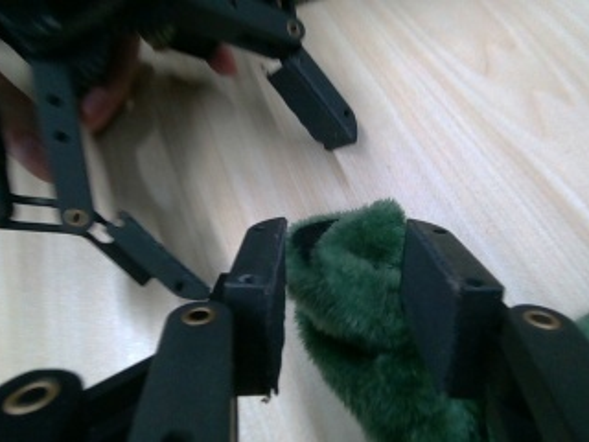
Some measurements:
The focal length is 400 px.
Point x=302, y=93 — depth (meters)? 0.16
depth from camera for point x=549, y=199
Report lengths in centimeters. 15
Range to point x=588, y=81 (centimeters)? 18
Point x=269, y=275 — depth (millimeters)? 75
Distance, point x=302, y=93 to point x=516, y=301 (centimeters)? 11
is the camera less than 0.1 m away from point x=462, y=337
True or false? true
